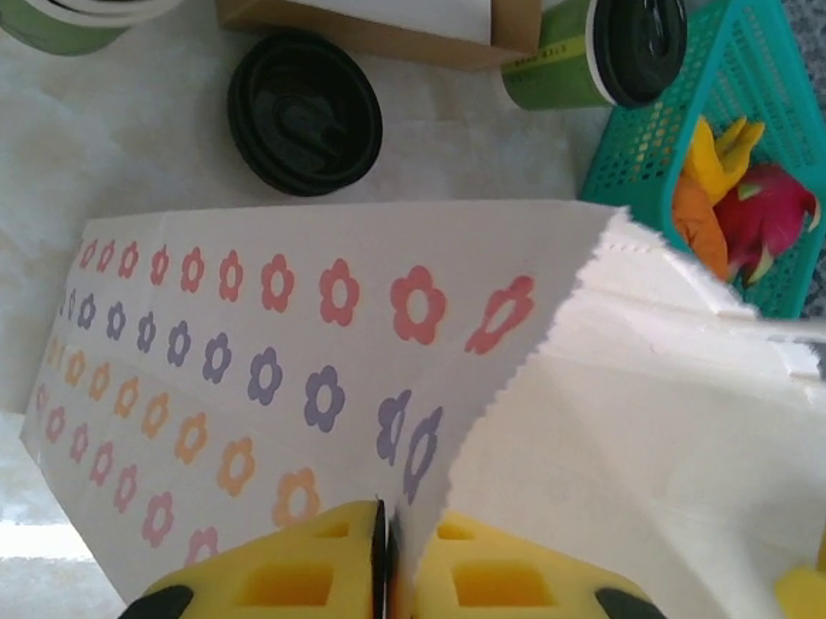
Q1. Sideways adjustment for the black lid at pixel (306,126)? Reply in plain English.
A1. The left/right displacement of the black lid at pixel (306,126) relative to the tool tip is 5.2 cm to the left.

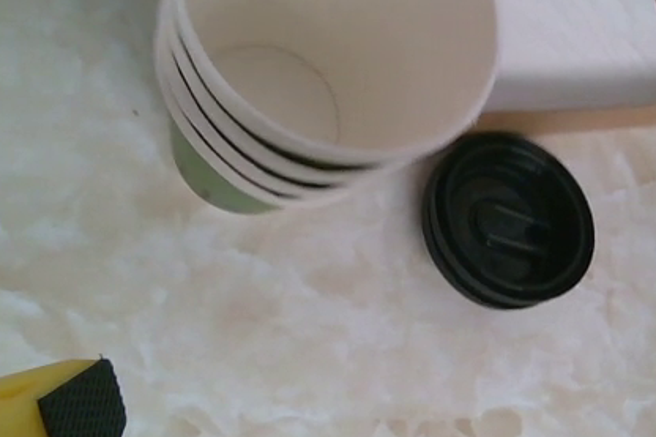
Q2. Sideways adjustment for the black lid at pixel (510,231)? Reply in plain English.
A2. The left/right displacement of the black lid at pixel (510,231) relative to the tool tip is 4.4 cm to the right.

